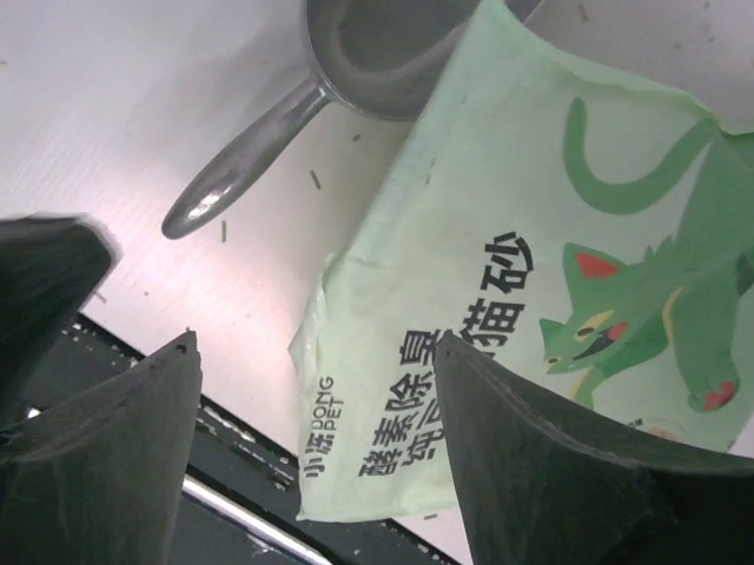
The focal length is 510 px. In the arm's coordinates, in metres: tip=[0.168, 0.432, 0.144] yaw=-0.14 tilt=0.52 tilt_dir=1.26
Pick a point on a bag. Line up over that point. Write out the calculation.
Bag: at (589, 232)
Spot straight below the gripper: (296, 222)
Error right in the image ≈ 0.127 m
Error up in the image ≈ 0.009 m
Image right, in the arm's axes = (cos(yaw), sin(yaw)) = (cos(-0.14), sin(-0.14)) = (0.990, -0.140)
Image up, in the arm's axes = (-sin(yaw), cos(yaw)) = (0.140, 0.990)
Move = error right × image right + error up × image up = 0.127 × (0.990, -0.140) + 0.009 × (0.140, 0.990) = (0.127, -0.009) m
Goal = tip + move = (0.168, 0.432) + (0.127, -0.009) = (0.295, 0.423) m
Distance to move = √(0.127² + (-0.009)²) = 0.127 m
Lined up already (within 0.02 m)? 0.127 ≥ 0.02, so no
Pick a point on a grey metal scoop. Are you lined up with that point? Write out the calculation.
Grey metal scoop: at (381, 41)
Spot straight below the gripper: (296, 222)
Error right in the image ≈ 0.041 m
Error up in the image ≈ 0.089 m
Image right, in the arm's axes = (cos(yaw), sin(yaw)) = (cos(-0.14), sin(-0.14)) = (0.990, -0.140)
Image up, in the arm's axes = (-sin(yaw), cos(yaw)) = (0.140, 0.990)
Move = error right × image right + error up × image up = 0.041 × (0.990, -0.140) + 0.089 × (0.140, 0.990) = (0.053, 0.082) m
Goal = tip + move = (0.168, 0.432) + (0.053, 0.082) = (0.221, 0.514) m
Distance to move = √(0.053² + 0.082²) = 0.098 m
Lined up (within 0.02 m)? 0.098 ≥ 0.02, so no
